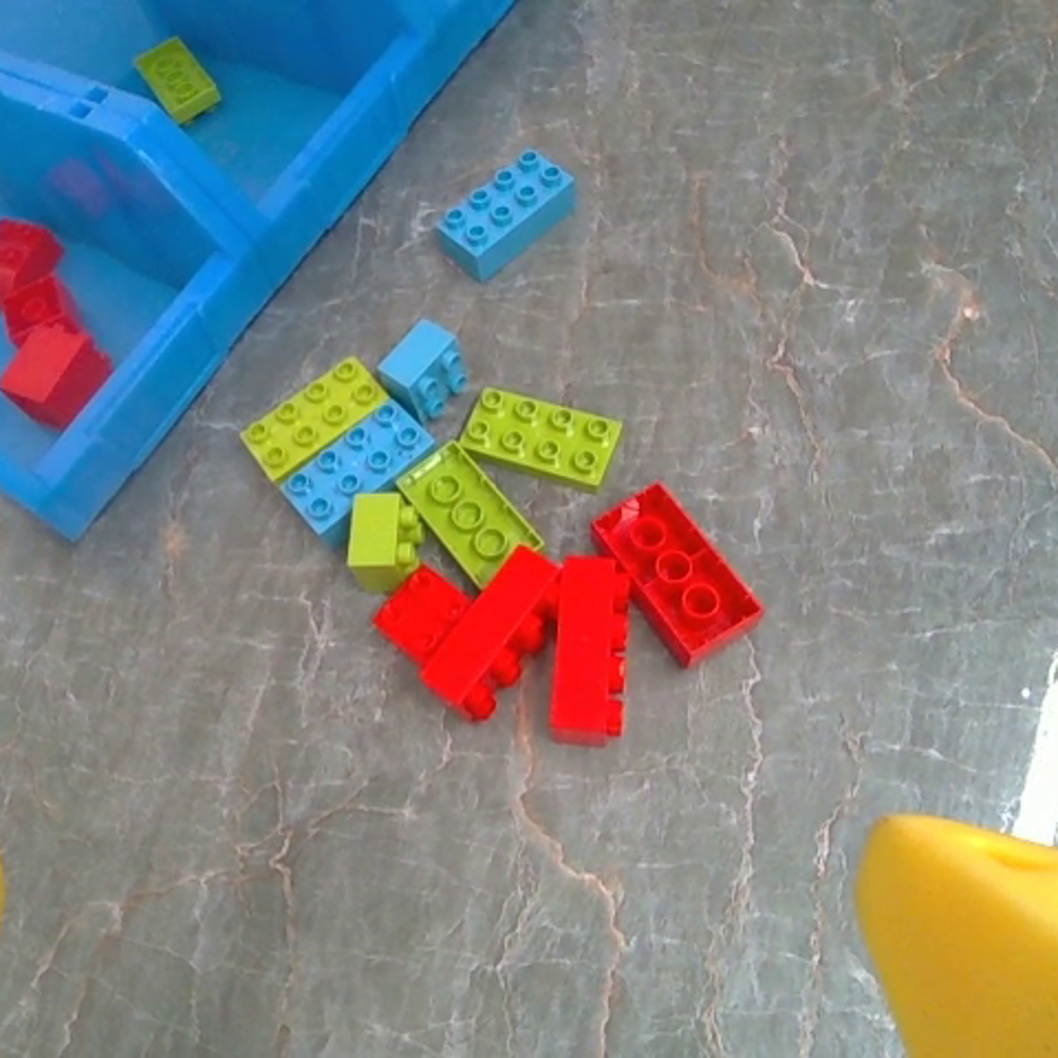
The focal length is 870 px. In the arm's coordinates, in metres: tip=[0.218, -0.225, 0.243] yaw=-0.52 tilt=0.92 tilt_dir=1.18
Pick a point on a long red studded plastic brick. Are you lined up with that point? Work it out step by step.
Long red studded plastic brick: at (501, 629)
Where the gripper would land if lowered straight down: (549, 923)
Error right in the image ≈ -0.010 m
Error up in the image ≈ 0.097 m
Image right, in the arm's axes = (cos(yaw), sin(yaw)) = (cos(-0.52), sin(-0.52)) = (0.868, -0.497)
Image up, in the arm's axes = (-sin(yaw), cos(yaw)) = (0.497, 0.868)
Move = error right × image right + error up × image up = -0.010 × (0.868, -0.497) + 0.097 × (0.497, 0.868) = (0.040, 0.089) m
Target = tip + move = (0.218, -0.225) + (0.040, 0.089) = (0.258, -0.136) m
Distance to move = √(0.040² + 0.089²) = 0.098 m
Lined up (within 0.02 m)? 0.098 ≥ 0.02, so no
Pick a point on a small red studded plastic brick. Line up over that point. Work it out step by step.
Small red studded plastic brick: at (697, 605)
Where the gripper would land if lowered straight down: (549, 923)
Error right in the image ≈ 0.062 m
Error up in the image ≈ 0.107 m
Image right, in the arm's axes = (cos(yaw), sin(yaw)) = (cos(-0.52), sin(-0.52)) = (0.868, -0.497)
Image up, in the arm's axes = (-sin(yaw), cos(yaw)) = (0.497, 0.868)
Move = error right × image right + error up × image up = 0.062 × (0.868, -0.497) + 0.107 × (0.497, 0.868) = (0.107, 0.062) m
Target = tip + move = (0.218, -0.225) + (0.107, 0.062) = (0.325, -0.163) m
Distance to move = √(0.107² + 0.062²) = 0.124 m
Lined up before moving (within 0.02 m)? 0.124 ≥ 0.02, so no
